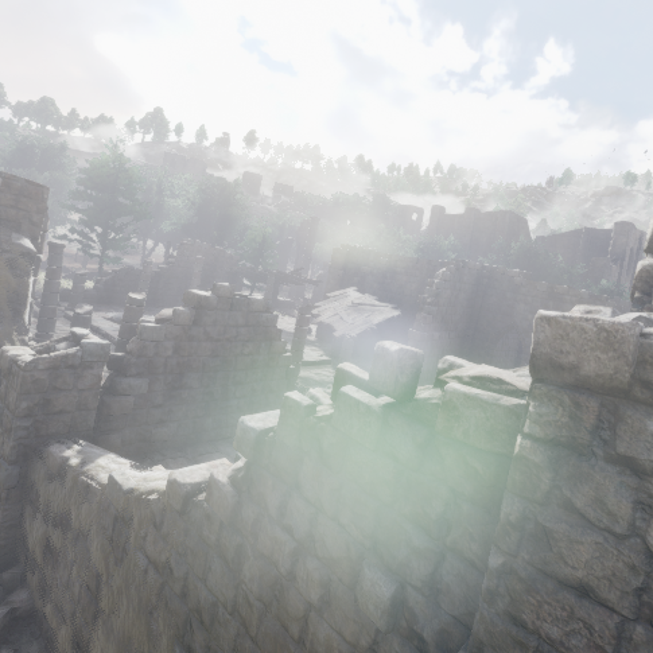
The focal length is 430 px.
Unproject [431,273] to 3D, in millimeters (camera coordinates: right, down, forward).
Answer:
(6346, -3195, 25069)

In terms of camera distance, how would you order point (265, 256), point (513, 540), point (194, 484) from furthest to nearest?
1. point (265, 256)
2. point (194, 484)
3. point (513, 540)

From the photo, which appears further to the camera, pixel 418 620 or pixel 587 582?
pixel 418 620

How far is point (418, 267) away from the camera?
25.7m

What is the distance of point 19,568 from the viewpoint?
28.8 feet

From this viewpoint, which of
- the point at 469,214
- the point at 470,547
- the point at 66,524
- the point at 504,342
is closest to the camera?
the point at 470,547

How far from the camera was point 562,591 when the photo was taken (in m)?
2.42

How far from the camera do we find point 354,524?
384cm

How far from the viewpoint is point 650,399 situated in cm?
210

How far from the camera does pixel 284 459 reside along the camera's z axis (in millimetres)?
4475

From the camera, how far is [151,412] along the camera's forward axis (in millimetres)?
10872

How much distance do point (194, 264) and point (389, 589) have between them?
31451 millimetres

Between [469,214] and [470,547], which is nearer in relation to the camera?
[470,547]

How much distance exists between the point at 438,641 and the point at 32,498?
8243 millimetres

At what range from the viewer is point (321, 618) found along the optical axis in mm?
4095

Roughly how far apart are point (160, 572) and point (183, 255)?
28.3 metres

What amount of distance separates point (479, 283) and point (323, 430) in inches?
815

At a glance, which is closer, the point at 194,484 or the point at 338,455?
the point at 338,455

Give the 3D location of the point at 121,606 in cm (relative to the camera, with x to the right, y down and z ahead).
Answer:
(-269, 370, 647)

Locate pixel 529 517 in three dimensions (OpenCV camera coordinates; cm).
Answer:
(120, 111, 253)

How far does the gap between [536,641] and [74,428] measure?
30.0ft

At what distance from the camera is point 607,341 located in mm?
2205

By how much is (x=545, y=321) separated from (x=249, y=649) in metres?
4.49
